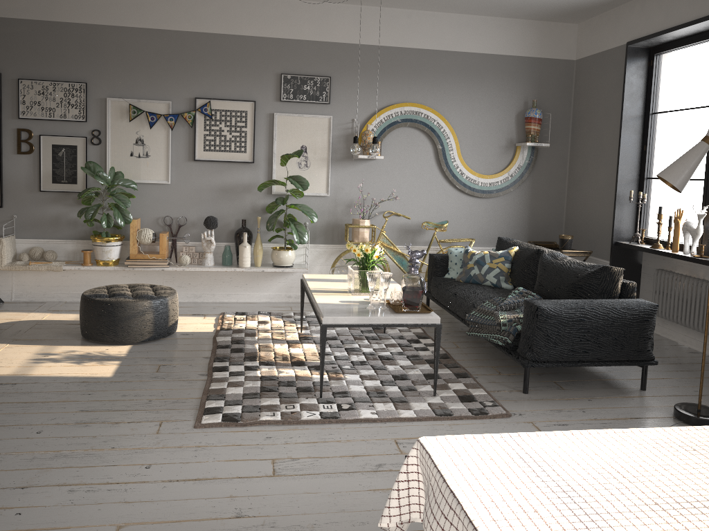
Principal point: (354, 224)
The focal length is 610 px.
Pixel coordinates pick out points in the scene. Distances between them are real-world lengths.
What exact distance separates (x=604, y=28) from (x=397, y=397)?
4362 mm

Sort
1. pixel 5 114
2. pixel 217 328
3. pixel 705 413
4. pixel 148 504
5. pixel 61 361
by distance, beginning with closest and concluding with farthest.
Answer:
1. pixel 148 504
2. pixel 705 413
3. pixel 61 361
4. pixel 217 328
5. pixel 5 114

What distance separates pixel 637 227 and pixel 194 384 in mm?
4087

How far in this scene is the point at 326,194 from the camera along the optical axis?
6190mm

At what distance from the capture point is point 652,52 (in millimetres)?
5579

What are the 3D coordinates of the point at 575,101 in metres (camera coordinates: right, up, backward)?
(2.34, 1.30, -6.51)

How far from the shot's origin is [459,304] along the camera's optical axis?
493cm

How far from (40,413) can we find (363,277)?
2.07 m

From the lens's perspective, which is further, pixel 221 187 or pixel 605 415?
pixel 221 187

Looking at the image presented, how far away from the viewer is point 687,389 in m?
4.06

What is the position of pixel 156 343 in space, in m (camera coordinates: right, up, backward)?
(-1.49, -0.91, -4.61)

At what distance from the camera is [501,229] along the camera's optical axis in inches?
258

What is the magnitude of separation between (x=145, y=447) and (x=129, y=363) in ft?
4.38

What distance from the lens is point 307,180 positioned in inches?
230

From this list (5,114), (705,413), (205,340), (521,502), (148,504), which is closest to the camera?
(521,502)

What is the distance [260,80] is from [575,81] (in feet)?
10.9

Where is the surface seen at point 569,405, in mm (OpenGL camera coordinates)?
(1296, -1098, -3694)

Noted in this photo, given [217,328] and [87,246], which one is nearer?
[217,328]

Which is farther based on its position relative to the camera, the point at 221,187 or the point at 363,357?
the point at 221,187

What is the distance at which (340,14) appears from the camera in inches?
239

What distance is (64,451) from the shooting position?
9.39 feet

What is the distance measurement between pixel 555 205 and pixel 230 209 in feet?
11.3

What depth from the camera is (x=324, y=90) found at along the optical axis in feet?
20.0
